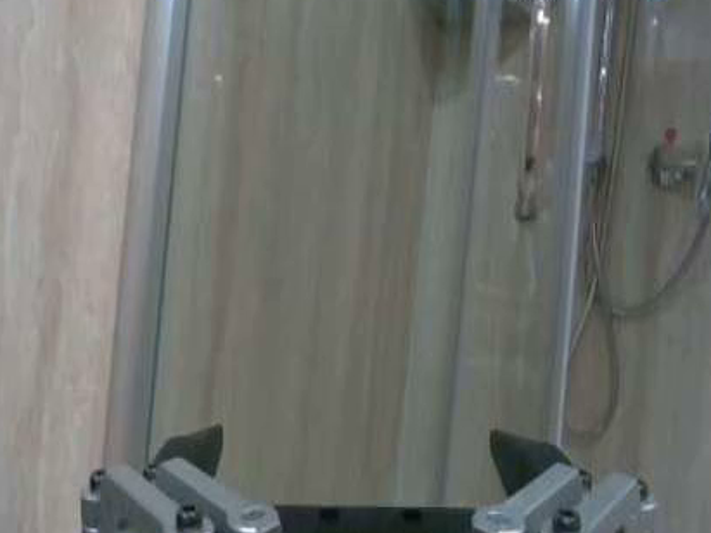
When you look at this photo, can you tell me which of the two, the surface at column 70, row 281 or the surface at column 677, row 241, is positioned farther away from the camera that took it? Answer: the surface at column 677, row 241
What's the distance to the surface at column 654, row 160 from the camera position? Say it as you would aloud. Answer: forty-six inches
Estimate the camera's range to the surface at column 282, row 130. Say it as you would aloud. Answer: thirty-two inches
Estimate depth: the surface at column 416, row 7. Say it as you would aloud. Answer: fifty inches
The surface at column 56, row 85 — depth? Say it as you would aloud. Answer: twenty-two inches
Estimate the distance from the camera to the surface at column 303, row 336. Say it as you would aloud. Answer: thirty-nine inches
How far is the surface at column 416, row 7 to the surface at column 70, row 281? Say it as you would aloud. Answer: thirty-seven inches
